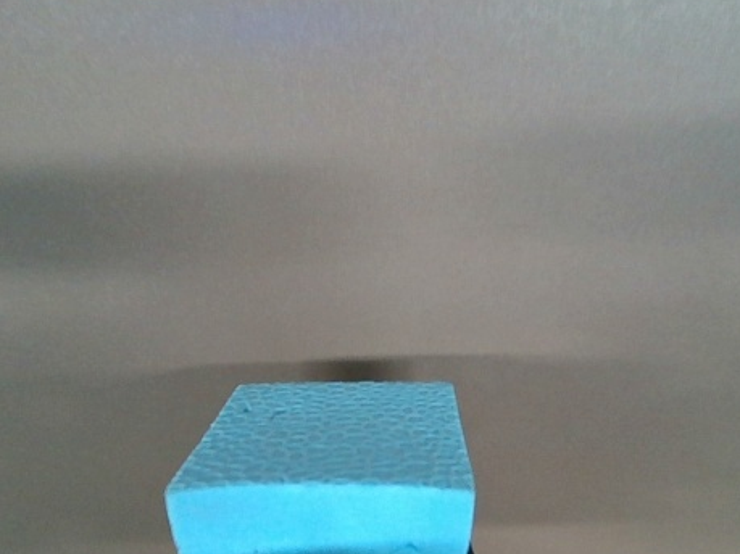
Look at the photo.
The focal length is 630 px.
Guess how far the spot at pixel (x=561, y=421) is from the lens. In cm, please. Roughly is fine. about 21 cm
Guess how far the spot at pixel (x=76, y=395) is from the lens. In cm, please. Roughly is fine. about 21 cm
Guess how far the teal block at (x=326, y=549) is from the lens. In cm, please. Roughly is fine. about 11 cm
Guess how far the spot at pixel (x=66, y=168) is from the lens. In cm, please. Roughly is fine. about 18 cm
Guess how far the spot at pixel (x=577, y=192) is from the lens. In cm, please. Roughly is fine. about 18 cm
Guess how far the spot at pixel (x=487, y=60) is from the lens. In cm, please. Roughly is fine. about 17 cm
